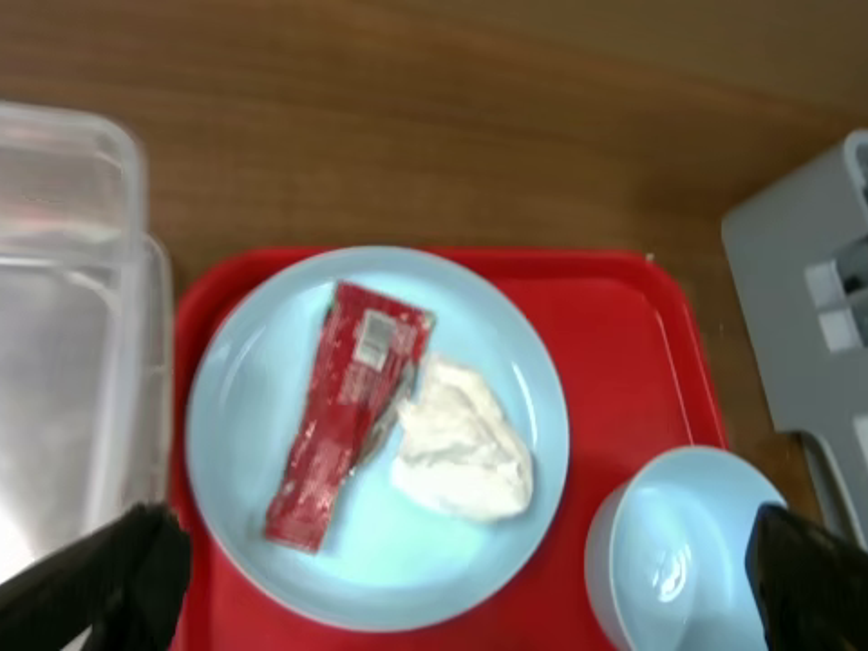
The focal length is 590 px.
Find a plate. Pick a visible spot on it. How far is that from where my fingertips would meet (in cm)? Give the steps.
Where the fingertips would meet: at (463, 535), depth ≈ 9.5 cm
Plate: at (409, 563), depth ≈ 27.8 cm
Forward = object depth - fingertip depth = 27.8 - 9.5 = 18.3 cm
Right of the fingertips ≈ -2.7 cm
Down from the fingertips ≈ 7.8 cm
Straight-line distance = √(forward² + right² + down²) = √(18.3² + (-2.7)² + 7.8²) = 20.1 cm
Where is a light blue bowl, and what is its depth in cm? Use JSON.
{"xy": [671, 597], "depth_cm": 31.5}
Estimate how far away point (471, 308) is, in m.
0.32
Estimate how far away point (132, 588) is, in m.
0.08
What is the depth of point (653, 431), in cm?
34.8
